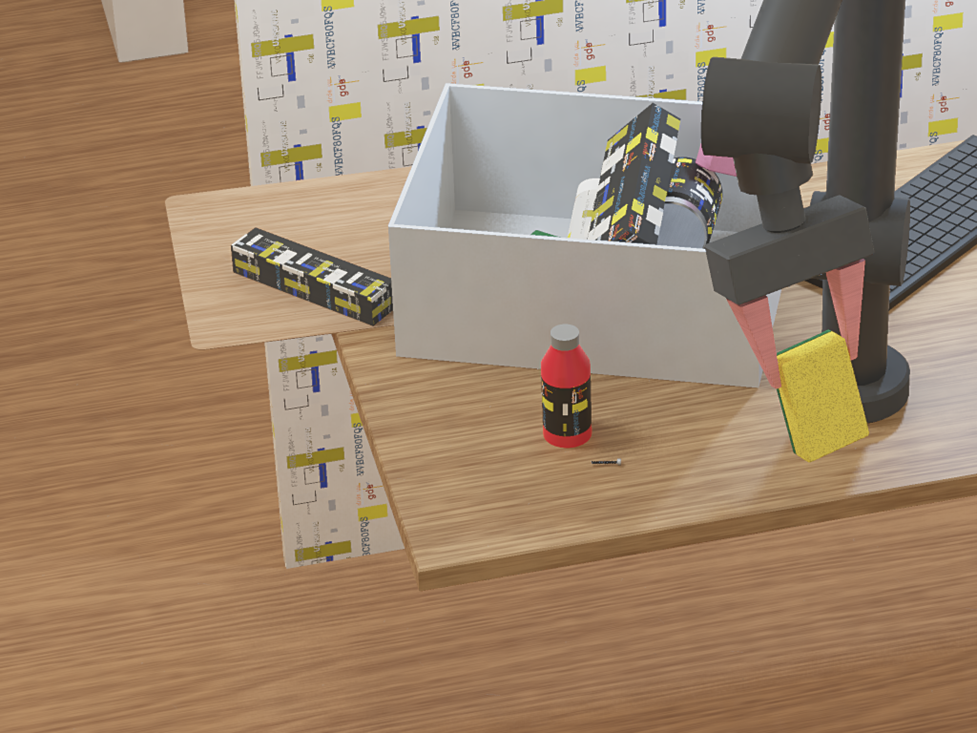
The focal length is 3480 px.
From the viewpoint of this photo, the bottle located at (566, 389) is twelve feet away.
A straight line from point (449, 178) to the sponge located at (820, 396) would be three feet long.
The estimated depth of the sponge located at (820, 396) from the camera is eleven feet.
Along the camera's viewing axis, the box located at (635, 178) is twelve feet out.
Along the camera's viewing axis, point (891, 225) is twelve feet out.
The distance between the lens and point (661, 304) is twelve feet.
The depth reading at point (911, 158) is fourteen feet.
